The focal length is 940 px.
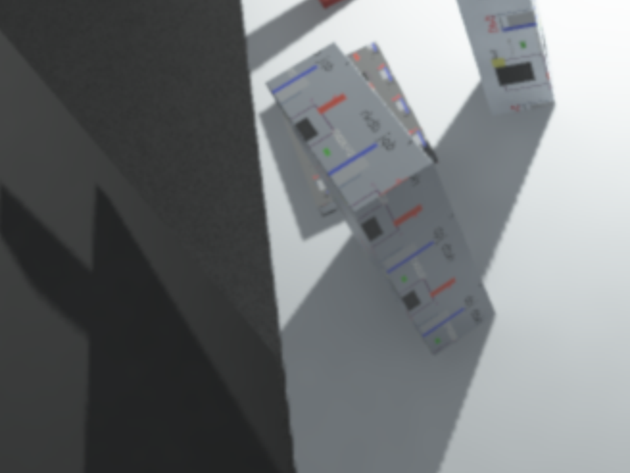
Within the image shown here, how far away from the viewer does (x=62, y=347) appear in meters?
1.163

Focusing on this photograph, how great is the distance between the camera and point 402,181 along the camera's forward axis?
0.649 m

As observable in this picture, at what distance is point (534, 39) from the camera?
84.7 centimetres

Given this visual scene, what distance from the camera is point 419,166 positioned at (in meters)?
0.651

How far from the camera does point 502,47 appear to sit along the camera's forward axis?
860mm

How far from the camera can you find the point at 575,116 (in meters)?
0.906
